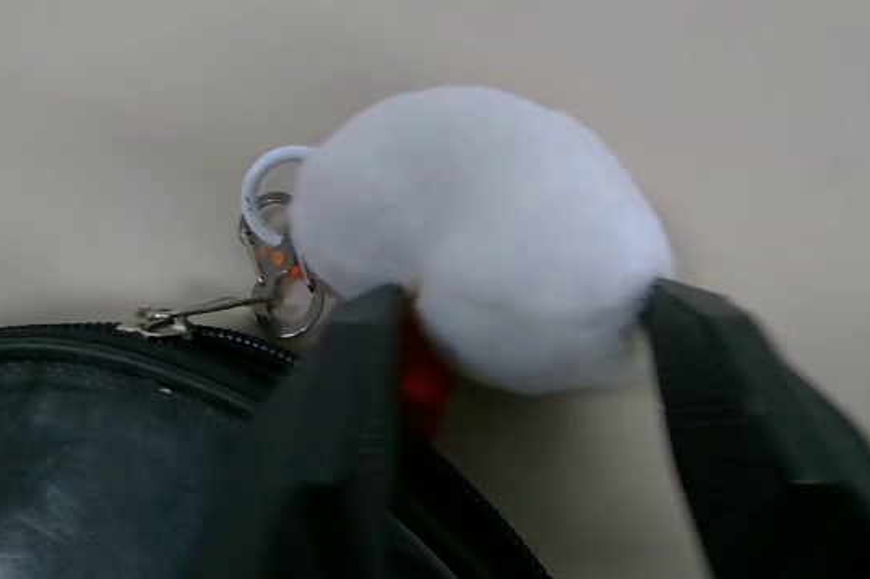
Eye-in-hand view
Question: If a divider is placed between the metal clasp and the white pompom, on which side of it in the image does the white pompom end up, right or left?
Answer: right

Question: Taking x to grow rightward, would the offset dx = x_object - x_centre for the metal clasp be negative or positive?
Answer: negative

